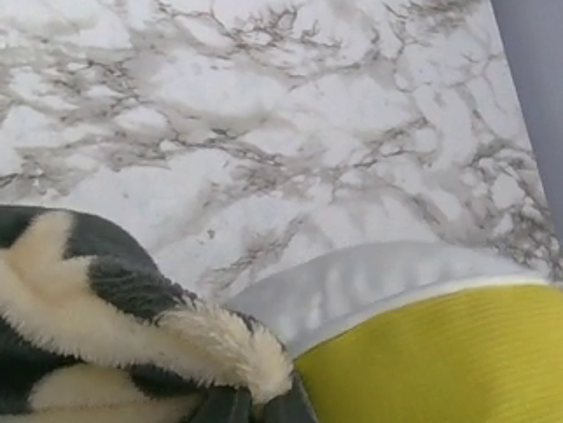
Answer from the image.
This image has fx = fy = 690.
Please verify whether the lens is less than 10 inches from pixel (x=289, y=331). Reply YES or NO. YES
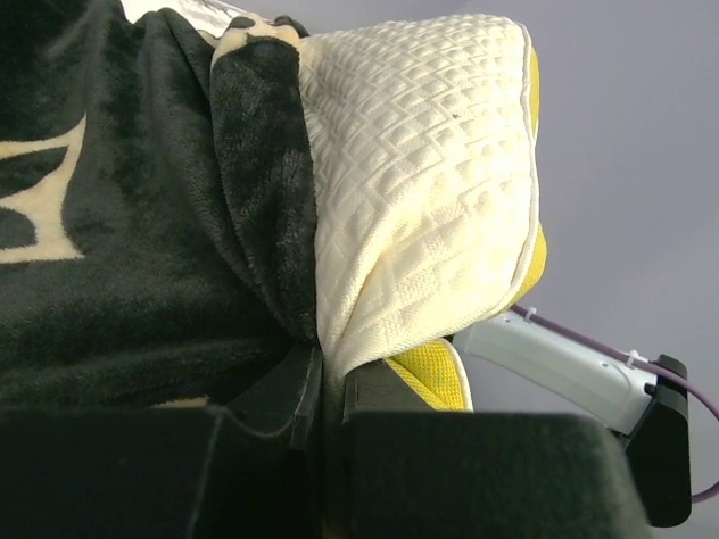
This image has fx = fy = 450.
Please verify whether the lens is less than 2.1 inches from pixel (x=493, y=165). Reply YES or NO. NO
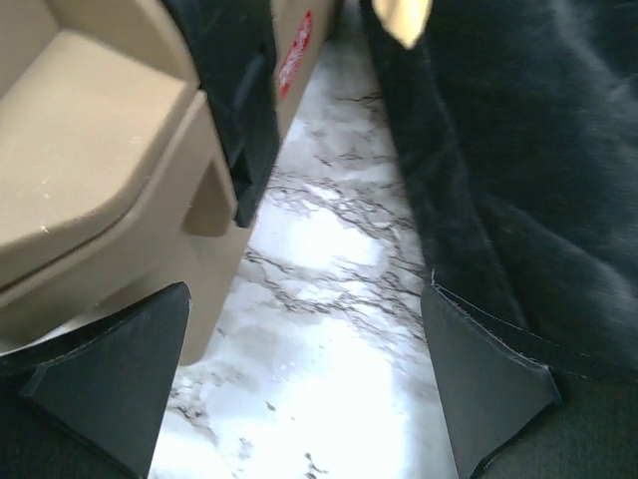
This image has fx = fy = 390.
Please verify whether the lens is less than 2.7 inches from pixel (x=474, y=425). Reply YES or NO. NO
